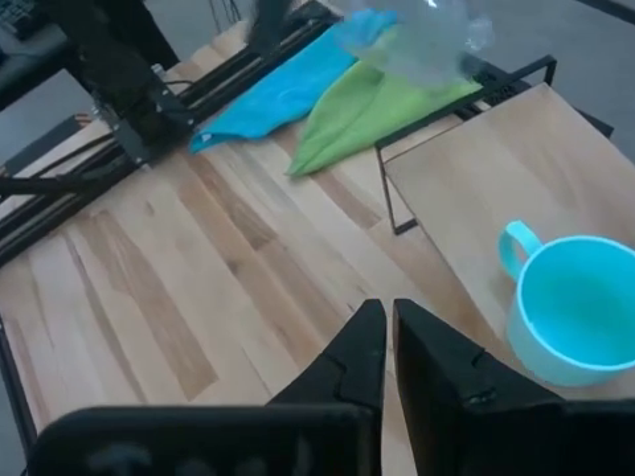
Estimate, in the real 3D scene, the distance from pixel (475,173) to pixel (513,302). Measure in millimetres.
176 mm
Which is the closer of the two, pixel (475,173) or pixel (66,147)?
pixel (475,173)
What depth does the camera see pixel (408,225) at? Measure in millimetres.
571 mm
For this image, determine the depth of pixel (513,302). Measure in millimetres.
275 mm
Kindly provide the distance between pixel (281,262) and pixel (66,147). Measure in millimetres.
525 mm
